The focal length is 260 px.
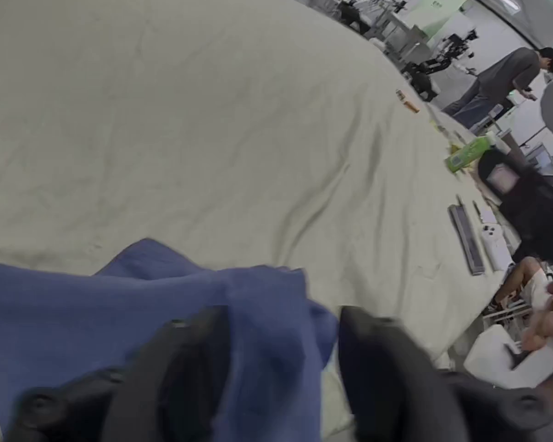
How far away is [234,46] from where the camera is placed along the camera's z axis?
382mm

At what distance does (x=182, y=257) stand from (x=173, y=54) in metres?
0.292

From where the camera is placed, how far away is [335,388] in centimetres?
21.1

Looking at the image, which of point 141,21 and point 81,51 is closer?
point 81,51

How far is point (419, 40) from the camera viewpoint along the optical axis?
360.8 centimetres

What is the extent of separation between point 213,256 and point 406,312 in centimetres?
25.2

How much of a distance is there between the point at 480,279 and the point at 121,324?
0.624 metres

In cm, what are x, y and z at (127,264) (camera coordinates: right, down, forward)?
(-11.2, 3.5, 17.4)

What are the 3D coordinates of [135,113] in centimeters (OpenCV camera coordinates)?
(-15.1, -11.0, 23.3)

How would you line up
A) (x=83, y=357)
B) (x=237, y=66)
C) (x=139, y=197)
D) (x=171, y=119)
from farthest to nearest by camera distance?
(x=237, y=66), (x=171, y=119), (x=139, y=197), (x=83, y=357)

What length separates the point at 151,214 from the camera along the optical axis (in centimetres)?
20.3

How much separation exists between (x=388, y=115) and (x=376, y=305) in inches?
19.21

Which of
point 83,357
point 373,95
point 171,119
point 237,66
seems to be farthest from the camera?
point 373,95

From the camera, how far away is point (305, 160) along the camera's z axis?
1.074 ft

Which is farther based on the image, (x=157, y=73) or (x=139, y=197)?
(x=157, y=73)

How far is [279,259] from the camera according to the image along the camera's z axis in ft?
0.809

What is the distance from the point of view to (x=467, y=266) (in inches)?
17.14

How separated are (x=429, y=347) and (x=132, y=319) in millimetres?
355

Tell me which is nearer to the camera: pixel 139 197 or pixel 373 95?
pixel 139 197

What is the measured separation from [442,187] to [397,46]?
604.3 cm

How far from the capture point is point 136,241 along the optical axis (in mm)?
187

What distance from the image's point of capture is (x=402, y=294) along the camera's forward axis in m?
0.308

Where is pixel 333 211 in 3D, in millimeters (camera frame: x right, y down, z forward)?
(69, -11, 310)
